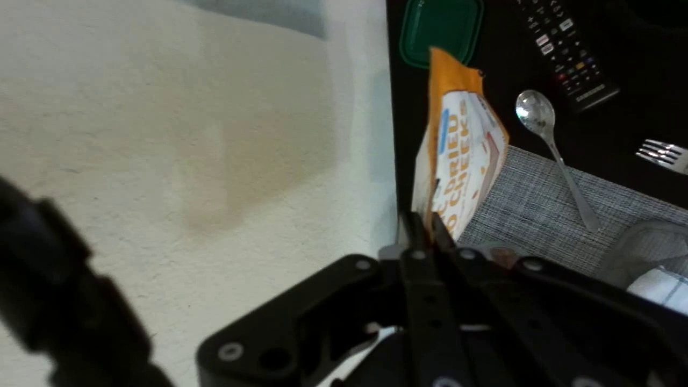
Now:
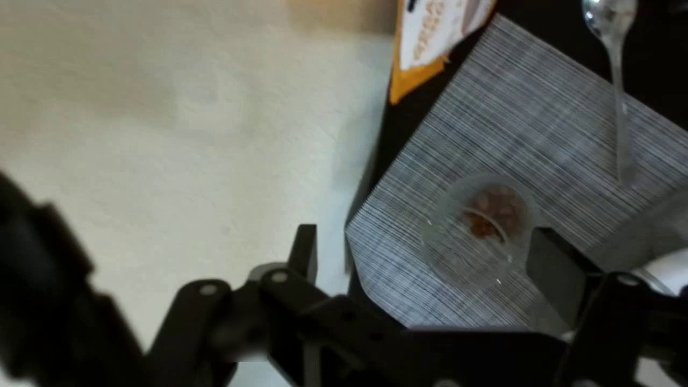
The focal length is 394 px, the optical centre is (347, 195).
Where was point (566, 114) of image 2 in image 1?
[532, 187]
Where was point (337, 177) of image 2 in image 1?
hidden
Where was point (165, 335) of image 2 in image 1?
on the gripper
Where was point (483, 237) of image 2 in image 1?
hidden
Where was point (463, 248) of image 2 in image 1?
hidden
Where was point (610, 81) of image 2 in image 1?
[554, 160]
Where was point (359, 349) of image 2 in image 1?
on the gripper
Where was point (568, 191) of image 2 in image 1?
[554, 242]
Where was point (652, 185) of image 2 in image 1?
[611, 226]
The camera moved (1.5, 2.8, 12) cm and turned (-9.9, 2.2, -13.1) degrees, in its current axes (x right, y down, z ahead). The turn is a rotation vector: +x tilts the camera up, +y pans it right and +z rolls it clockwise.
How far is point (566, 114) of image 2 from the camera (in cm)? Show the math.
In image 1: (532, 187)
Lens distortion: small
Corrected for the turn = (532, 187) rotated by (9.9, -2.2, 13.1) degrees = (520, 160)
Disparity in x = 520 - 566 = -46 px
Pixels from centre = 520 - 347 = 173 px
Depth = (focal length * move right - pixels from centre * move ahead) / disparity = (394 * 1.5 - 173 * 12) / (-46) = (591 - 2076) / (-46) = -1485 / (-46) = 32.3 cm
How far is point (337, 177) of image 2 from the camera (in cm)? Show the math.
In image 1: hidden, so can't triangulate
Depth: about 41.6 cm
